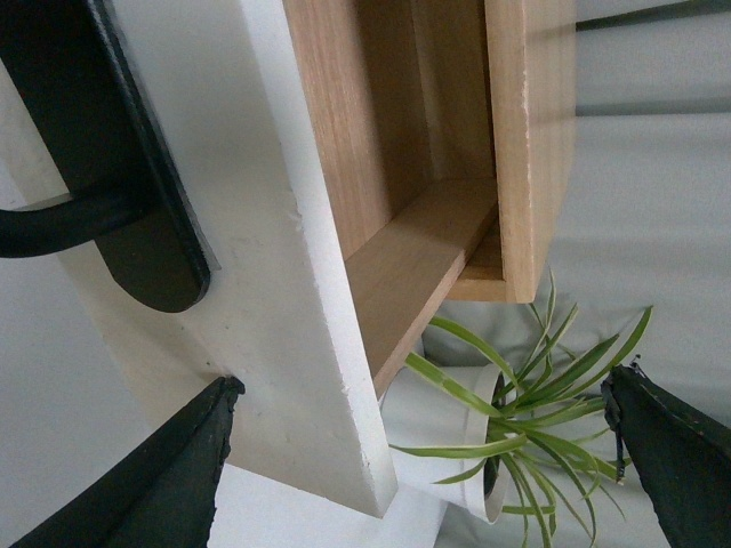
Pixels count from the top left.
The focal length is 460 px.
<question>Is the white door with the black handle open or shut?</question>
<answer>Open</answer>
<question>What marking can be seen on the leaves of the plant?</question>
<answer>Lengthwise pale and green stripes</answer>
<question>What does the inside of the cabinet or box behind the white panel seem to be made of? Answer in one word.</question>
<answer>Wood</answer>
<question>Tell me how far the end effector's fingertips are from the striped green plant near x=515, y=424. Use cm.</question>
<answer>42.1 cm</answer>
